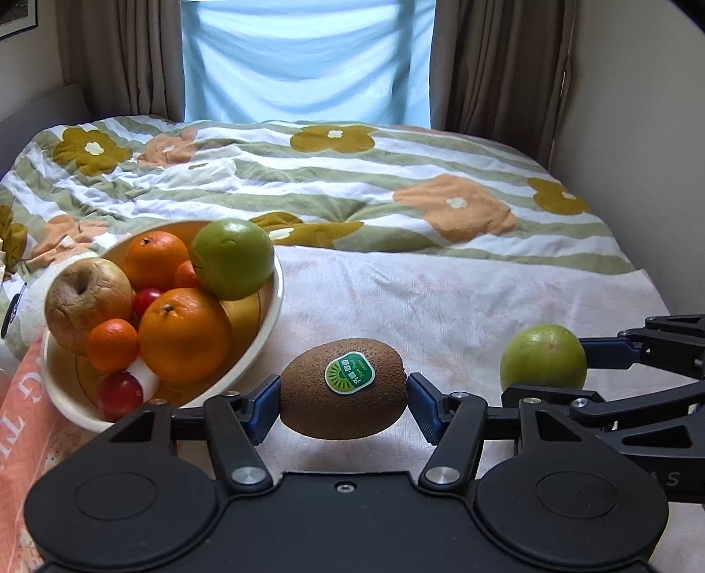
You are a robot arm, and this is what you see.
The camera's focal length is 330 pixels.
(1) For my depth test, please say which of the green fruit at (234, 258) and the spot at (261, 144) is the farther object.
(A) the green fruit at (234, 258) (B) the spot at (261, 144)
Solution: (B)
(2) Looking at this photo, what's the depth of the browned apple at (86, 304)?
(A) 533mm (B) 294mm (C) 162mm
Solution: (C)
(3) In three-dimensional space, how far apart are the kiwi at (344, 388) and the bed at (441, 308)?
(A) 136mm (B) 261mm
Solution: (A)
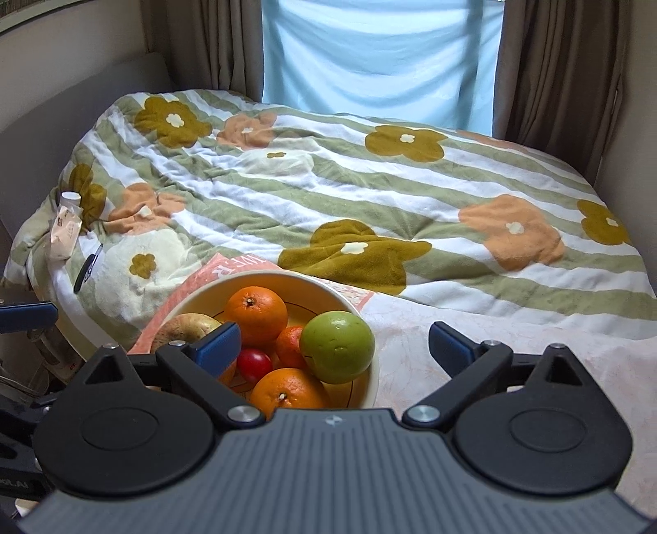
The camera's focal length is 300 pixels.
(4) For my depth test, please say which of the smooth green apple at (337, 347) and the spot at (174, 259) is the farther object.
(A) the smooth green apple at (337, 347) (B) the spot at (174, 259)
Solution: (B)
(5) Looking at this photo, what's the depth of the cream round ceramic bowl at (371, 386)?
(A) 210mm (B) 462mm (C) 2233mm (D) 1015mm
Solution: (A)
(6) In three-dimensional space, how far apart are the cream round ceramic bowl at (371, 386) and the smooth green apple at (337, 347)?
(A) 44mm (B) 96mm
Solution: (A)
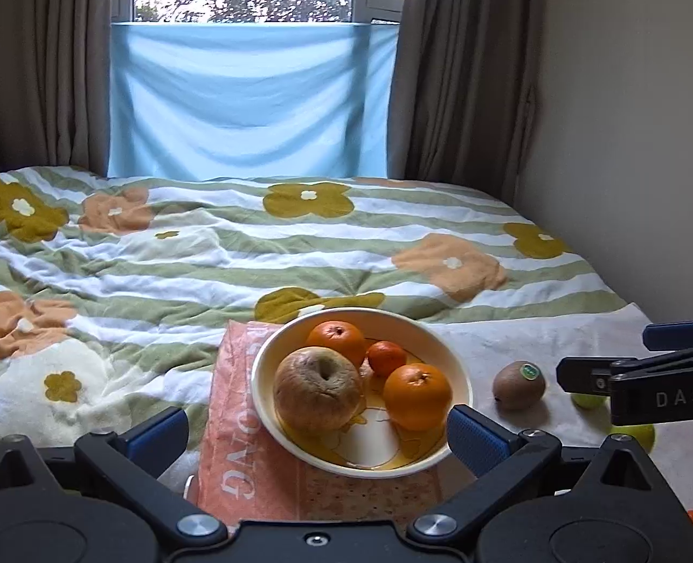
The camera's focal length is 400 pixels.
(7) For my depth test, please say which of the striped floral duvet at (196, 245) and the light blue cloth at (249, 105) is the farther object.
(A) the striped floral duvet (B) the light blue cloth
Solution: (B)
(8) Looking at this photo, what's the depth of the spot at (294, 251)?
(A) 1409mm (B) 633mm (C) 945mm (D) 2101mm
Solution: (C)
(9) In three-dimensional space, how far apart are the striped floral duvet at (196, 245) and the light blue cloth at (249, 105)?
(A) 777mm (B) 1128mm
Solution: (A)
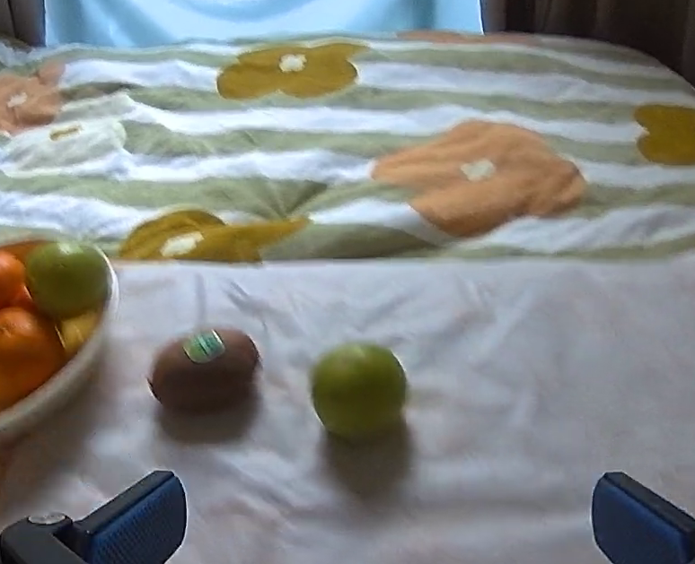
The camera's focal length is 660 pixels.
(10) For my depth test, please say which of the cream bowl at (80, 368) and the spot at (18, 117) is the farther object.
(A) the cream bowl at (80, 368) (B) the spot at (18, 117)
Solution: (B)
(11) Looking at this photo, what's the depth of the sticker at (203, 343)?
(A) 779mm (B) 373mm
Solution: (B)
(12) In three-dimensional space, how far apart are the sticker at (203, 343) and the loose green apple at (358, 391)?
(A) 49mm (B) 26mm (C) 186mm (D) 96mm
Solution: (D)
